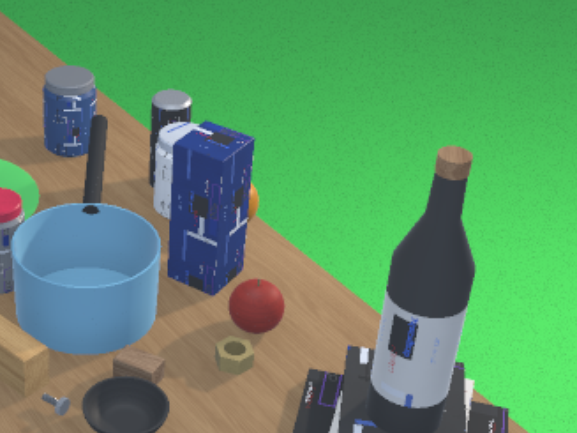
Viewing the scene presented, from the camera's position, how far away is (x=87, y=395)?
1.21m

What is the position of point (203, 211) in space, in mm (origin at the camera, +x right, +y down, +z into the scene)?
(-97, -6, 1364)

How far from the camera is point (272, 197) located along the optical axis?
287.4 centimetres

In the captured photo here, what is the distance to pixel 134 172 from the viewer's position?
1641mm

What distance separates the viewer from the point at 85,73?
1.63m

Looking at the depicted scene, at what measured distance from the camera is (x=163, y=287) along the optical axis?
56.09 inches

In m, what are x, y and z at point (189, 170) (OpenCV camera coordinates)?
(-0.112, -0.052, 1.347)

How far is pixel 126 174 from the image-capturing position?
5.363ft

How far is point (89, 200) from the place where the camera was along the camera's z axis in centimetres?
139.5

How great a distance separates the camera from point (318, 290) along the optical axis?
145.0cm

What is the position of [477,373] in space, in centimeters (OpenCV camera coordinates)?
(36.7, 30.9, 239.7)

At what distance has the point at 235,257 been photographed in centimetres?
143.5
